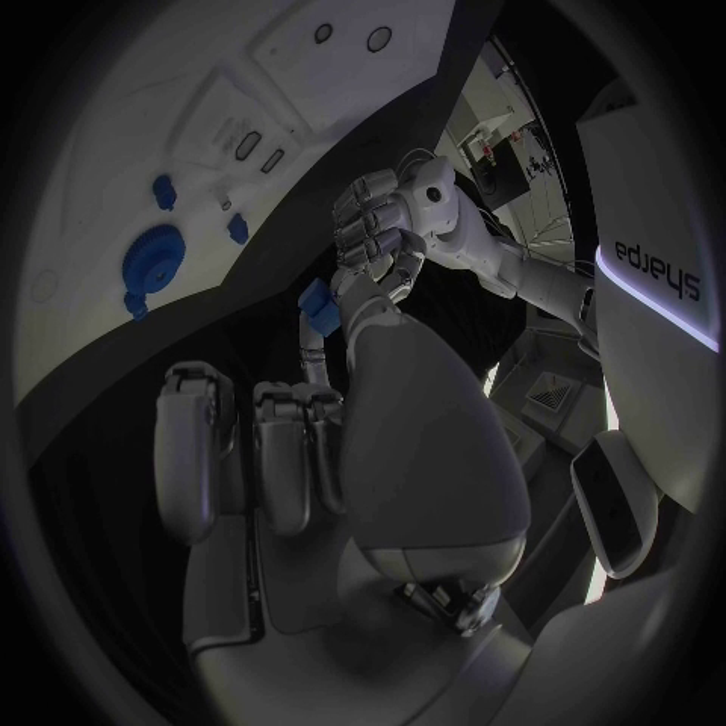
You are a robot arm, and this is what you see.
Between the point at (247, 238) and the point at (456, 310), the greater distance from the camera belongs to the point at (456, 310).
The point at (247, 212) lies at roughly 19.0 centimetres from the camera.
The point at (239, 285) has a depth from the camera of 35.2 centimetres.
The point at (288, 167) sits 16.2 centimetres from the camera.
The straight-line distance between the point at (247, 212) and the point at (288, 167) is 6.6 centimetres.
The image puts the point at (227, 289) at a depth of 32.2 centimetres.
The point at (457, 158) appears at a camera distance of 108.3 centimetres.
